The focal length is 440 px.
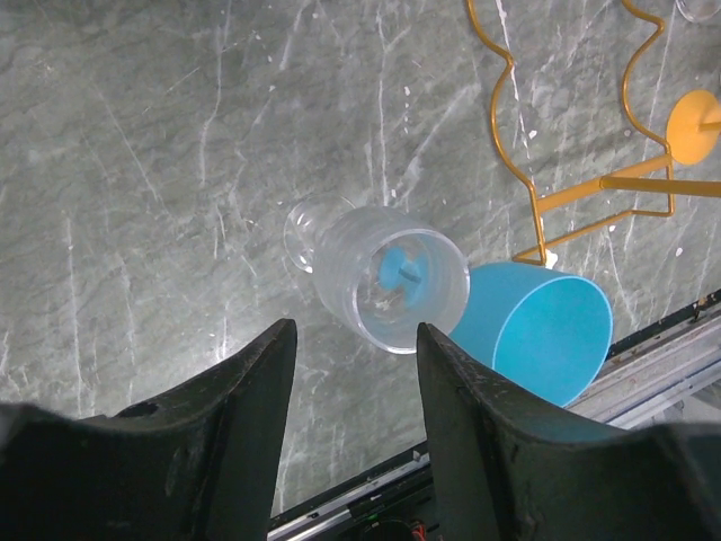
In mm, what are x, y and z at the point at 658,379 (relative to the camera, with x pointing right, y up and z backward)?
(358, -127, -523)

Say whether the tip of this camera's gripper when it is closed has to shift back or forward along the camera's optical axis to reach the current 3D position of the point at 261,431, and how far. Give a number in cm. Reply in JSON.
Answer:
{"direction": "back", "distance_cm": 4.8}

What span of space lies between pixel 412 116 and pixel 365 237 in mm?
202

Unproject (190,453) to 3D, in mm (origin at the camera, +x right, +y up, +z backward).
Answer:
(-24, -26, -62)

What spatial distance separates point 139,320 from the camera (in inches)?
13.22

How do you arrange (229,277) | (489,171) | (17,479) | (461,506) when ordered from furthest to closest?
1. (489,171)
2. (229,277)
3. (461,506)
4. (17,479)

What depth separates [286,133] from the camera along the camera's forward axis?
13.24 inches

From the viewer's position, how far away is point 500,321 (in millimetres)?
237

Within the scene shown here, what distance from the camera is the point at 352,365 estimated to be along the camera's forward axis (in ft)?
1.314

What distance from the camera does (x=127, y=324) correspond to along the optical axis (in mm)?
334

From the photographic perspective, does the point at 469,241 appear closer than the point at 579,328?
No

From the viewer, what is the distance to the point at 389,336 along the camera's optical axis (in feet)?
0.683

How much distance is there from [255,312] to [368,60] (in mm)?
220

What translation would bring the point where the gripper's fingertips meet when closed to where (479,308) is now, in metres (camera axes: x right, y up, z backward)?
(0.069, -0.002, -0.109)

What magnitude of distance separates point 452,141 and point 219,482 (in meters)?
0.357

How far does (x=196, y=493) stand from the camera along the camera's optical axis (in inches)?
2.46

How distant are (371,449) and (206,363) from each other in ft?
0.595

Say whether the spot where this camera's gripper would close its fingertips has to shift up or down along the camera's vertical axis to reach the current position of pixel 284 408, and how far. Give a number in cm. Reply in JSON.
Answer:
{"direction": "down", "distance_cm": 2.2}

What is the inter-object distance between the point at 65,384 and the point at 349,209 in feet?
0.843

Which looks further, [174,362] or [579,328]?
[174,362]

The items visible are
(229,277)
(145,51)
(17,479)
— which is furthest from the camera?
(229,277)

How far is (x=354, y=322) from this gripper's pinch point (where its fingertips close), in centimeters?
4.8

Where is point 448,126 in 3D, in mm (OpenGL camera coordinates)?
(76, 125, -375)

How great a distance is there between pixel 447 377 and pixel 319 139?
0.281 metres

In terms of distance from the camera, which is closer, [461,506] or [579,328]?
[461,506]

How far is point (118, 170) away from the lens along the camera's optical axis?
1.010 ft

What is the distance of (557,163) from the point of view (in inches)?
16.40
